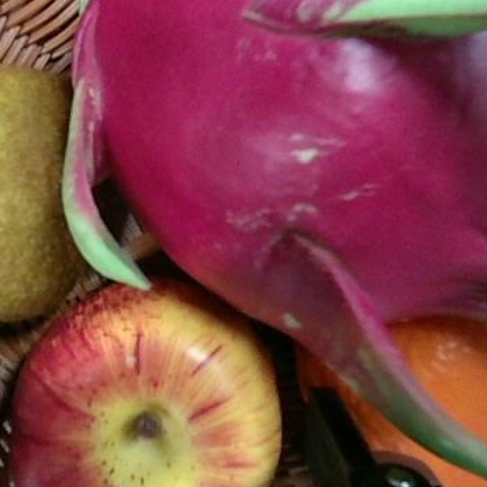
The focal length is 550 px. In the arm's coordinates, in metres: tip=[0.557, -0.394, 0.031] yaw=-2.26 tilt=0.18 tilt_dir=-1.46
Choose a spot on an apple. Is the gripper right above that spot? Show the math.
Apple: at (147, 408)
Where the gripper would land: (147, 417)
Gap right in the image ~ -0.001 m
Gap up in the image ~ 0.016 m
Image right, in the arm's axes = (cos(yaw), sin(yaw)) = (cos(-2.26), sin(-2.26)) = (-0.636, -0.772)
Image up, in the arm's axes = (-sin(yaw), cos(yaw)) = (0.772, -0.636)
Move = gap right * image right + gap up * image up = -0.001 * (-0.636, -0.772) + 0.016 * (0.772, -0.636) = (0.013, -0.009) m
New position = tip + move = (0.557, -0.394) + (0.013, -0.009) = (0.570, -0.403) m
Distance to move = sqrt(0.013**2 + (-0.009)**2) = 0.016 m
Lined up (within 0.02 m)? 0.016 < 0.02, so yes
